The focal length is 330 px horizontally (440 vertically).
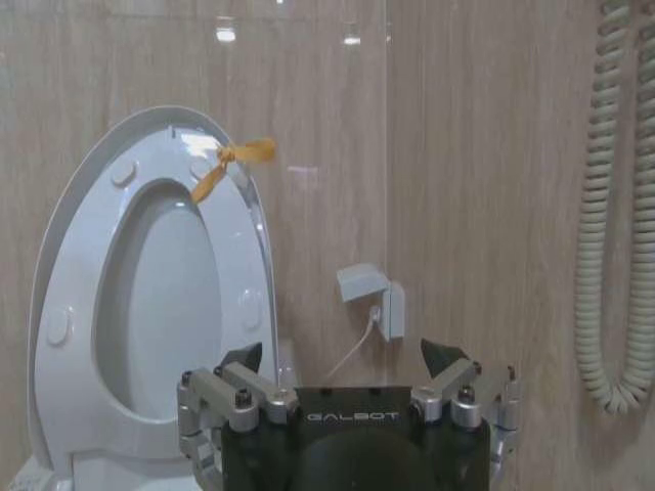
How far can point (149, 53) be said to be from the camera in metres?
0.811

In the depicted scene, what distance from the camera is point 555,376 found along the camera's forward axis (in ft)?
1.099

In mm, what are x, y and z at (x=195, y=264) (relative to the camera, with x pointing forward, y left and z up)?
(602, 245, -21)

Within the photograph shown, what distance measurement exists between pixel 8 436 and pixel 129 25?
79.9 centimetres

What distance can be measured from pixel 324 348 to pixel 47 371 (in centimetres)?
58.0

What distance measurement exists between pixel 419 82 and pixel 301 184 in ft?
1.159

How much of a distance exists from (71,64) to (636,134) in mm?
1045

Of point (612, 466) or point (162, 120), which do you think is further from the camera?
point (162, 120)

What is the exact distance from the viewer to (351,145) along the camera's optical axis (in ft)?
2.906

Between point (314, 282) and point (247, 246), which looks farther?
point (314, 282)

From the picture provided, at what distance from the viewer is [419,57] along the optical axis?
676 millimetres

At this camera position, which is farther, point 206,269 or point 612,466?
point 206,269

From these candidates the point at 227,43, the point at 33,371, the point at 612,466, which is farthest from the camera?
the point at 227,43

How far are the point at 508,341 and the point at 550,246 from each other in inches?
4.33

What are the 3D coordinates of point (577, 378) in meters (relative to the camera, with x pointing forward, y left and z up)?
(0.310, -0.235, -0.092)

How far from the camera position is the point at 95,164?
0.578 m

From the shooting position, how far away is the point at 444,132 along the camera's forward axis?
570mm

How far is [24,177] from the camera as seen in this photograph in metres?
0.787

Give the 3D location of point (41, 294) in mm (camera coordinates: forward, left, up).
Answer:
(525, 463, -54)

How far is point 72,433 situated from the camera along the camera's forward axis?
521mm

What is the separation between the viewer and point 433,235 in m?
0.618

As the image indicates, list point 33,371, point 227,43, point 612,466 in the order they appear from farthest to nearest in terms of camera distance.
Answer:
point 227,43
point 33,371
point 612,466

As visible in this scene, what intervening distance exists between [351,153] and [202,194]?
44.2cm
